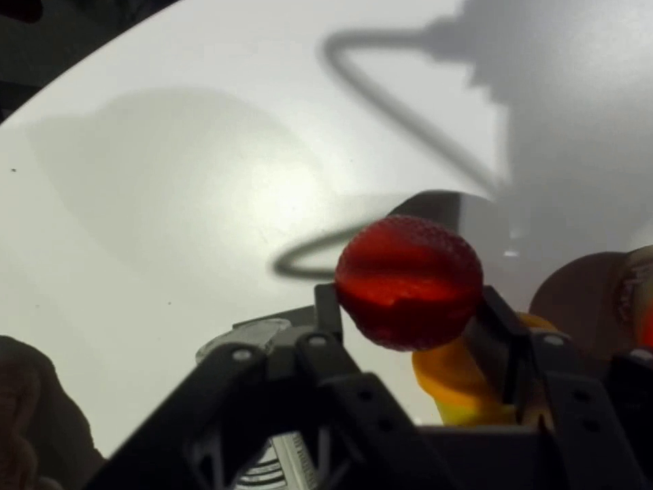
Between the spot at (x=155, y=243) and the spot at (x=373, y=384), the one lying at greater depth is the spot at (x=155, y=243).
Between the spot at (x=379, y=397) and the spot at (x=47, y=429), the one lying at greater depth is the spot at (x=47, y=429).
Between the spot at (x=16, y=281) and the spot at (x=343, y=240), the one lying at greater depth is the spot at (x=16, y=281).
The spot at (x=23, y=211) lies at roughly 0.23m from the camera.
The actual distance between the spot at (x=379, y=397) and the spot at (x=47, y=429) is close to 0.22m.
